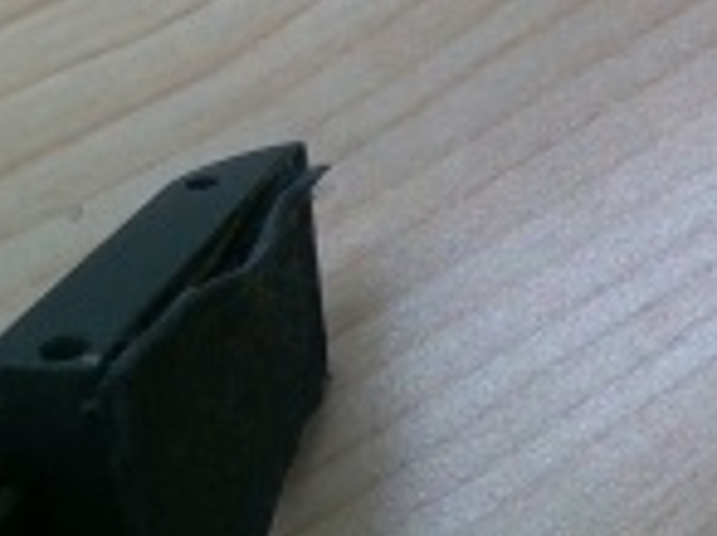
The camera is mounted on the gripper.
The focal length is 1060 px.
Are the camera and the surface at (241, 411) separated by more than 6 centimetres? Yes.
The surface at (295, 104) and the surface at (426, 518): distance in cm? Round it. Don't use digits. Five centimetres.
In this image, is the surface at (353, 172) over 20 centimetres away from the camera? No.
